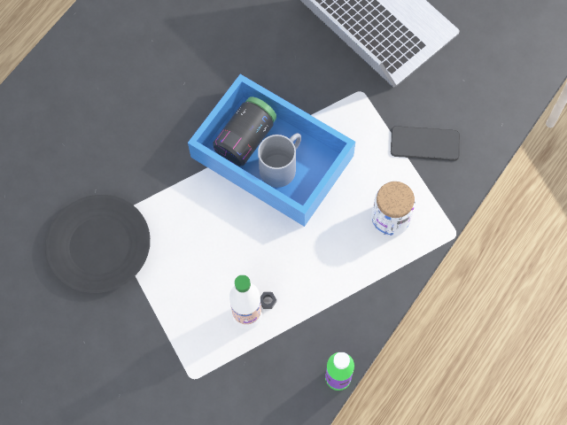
Operator: Can you see whether the bottle at (x=339, y=371) or the laptop at (x=387, y=32) is farther from the camera? Use a full sentence.
Robot: Ranking the bottle at (x=339, y=371) and the laptop at (x=387, y=32) by depth, the farther comes out as the laptop.
Operator: How far is the jar at (x=244, y=131) from me, looking through this camera? [m] Use a full sentence.
Robot: Seen from the camera, the jar at (x=244, y=131) lies at a depth of 2.20 m.
Operator: Pick the nearer of pixel (x=387, y=3) and pixel (x=357, y=403). Use a full sentence.
Robot: Of pixel (x=387, y=3) and pixel (x=357, y=403), nearest the camera position is pixel (x=387, y=3).
Operator: Give an estimate of the distance between the bottle at (x=339, y=371) and the jar at (x=244, y=131). [m] Use a full sentence.
Robot: Taking depth into account, the bottle at (x=339, y=371) and the jar at (x=244, y=131) are 0.57 m apart.
